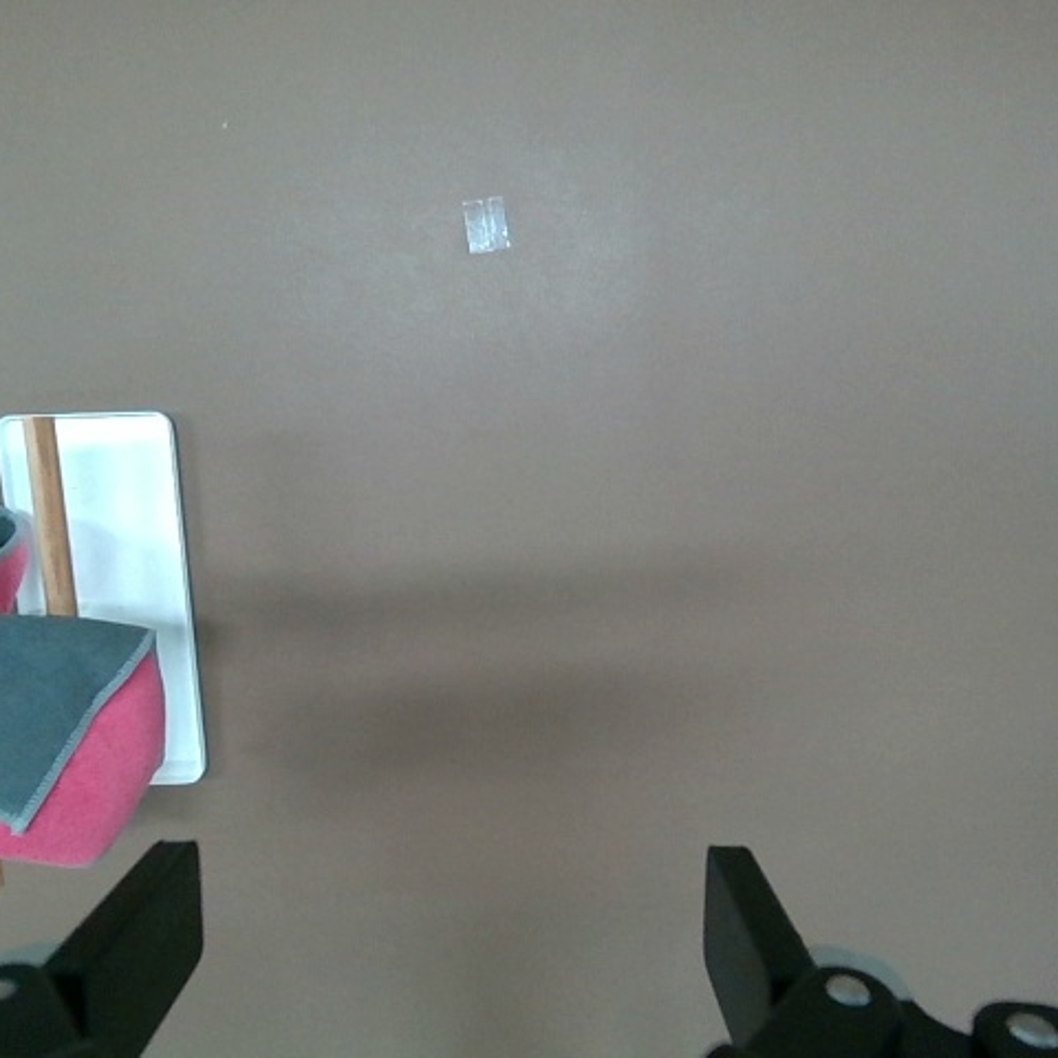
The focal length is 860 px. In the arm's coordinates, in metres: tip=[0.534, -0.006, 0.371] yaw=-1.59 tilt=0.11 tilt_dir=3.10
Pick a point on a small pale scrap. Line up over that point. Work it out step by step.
Small pale scrap: pixel (488, 230)
Spot straight below the gripper: (496, 521)
Offset right in the image ≈ 0.000 m
Offset up in the image ≈ 0.175 m
Image right, in the arm's axes = (cos(yaw), sin(yaw)) = (cos(-1.59), sin(-1.59)) = (-0.019, -1.000)
Image up, in the arm's axes = (-sin(yaw), cos(yaw)) = (1.000, -0.019)
Move = offset right × image right + offset up × image up = 0.000 × (-0.019, -1.000) + 0.175 × (1.000, -0.019) = (0.175, -0.003) m
Target = tip + move = (0.534, -0.006) + (0.175, -0.003) = (0.709, -0.009) m
Length of the move = √(0.175² + (-0.003)²) = 0.175 m
Lined up already (within 0.02 m)? 0.175 ≥ 0.02, so no
